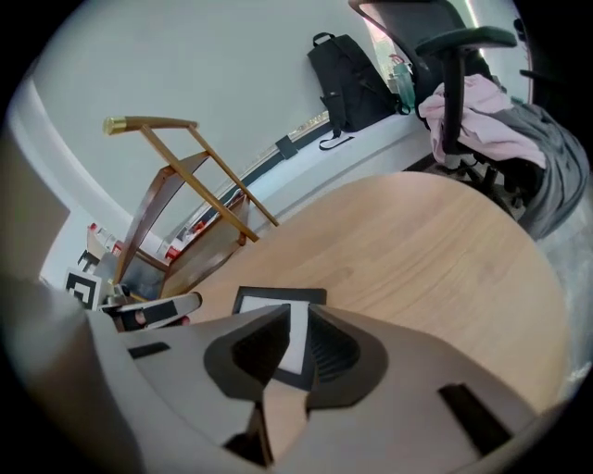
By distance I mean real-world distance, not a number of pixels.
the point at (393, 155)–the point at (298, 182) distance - 51.8 cm
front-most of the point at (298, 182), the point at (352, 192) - the point at (352, 192)
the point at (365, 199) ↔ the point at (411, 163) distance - 78.3 cm
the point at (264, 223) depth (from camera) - 64.1 cm
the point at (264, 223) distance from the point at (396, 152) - 75.6 cm
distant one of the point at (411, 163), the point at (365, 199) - the point at (411, 163)
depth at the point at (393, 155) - 57.3 cm
